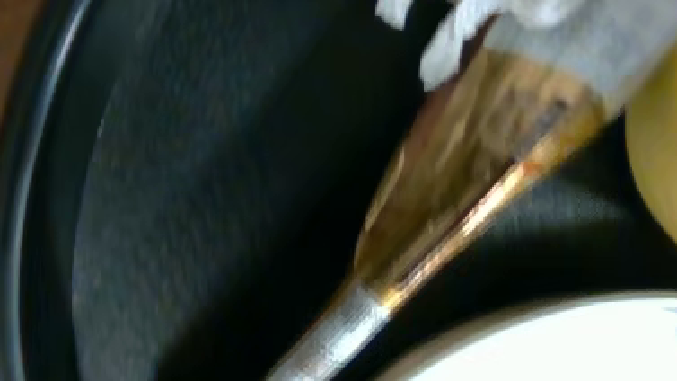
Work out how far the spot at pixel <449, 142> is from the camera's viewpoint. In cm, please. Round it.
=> Roughly 12 centimeters
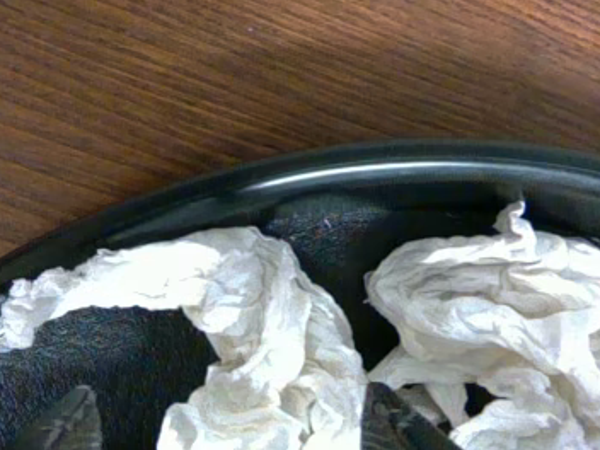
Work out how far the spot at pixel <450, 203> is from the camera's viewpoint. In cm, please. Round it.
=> Roughly 13 centimeters
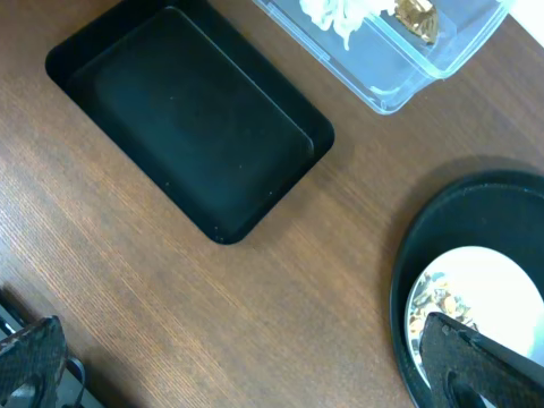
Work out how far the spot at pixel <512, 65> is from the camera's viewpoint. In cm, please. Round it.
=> Roughly 56 centimeters
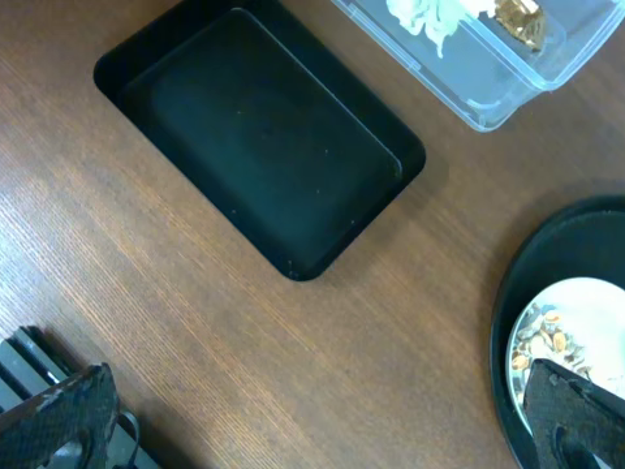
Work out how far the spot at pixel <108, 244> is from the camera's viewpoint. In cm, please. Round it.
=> Roughly 38 centimeters
